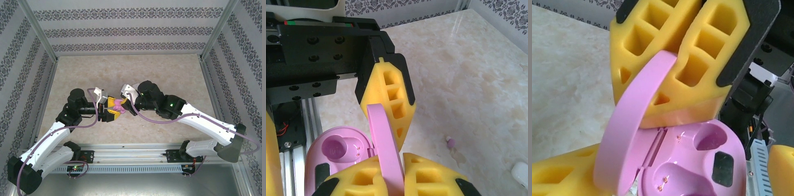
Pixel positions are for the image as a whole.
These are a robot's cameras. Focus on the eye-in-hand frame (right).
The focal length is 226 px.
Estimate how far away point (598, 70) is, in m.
0.546
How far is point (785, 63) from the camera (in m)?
0.129
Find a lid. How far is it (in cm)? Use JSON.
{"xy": [636, 118], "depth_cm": 5.8}
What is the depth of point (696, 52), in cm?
8.5
